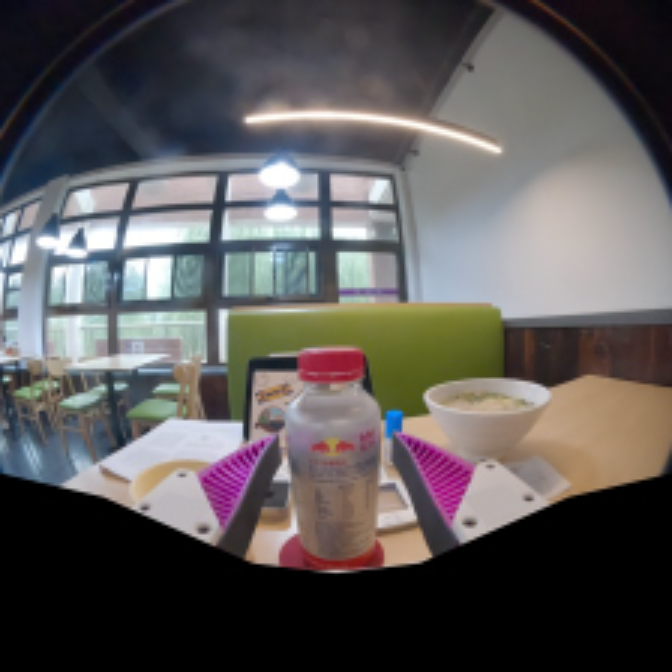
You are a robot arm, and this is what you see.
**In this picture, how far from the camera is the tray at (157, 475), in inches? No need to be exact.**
6 in.

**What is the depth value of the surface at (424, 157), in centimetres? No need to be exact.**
227 cm.

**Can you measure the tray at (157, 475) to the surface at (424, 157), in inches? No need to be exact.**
124 in.

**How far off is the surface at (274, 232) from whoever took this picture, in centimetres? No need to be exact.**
290 cm.

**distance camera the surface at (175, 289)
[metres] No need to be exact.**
2.59 m.

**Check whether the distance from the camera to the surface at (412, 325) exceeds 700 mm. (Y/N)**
Y.

